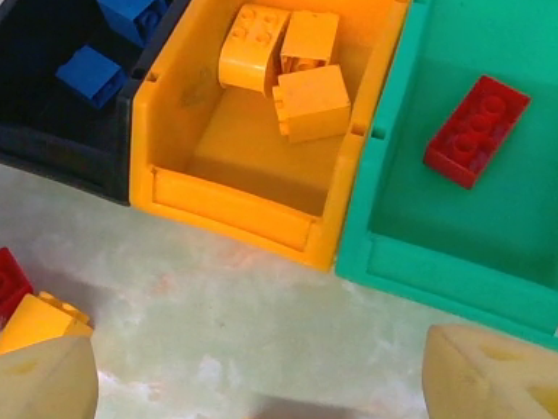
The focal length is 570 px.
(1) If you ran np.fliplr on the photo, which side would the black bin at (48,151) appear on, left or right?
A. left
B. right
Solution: B
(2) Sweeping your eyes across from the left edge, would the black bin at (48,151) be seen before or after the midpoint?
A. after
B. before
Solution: B
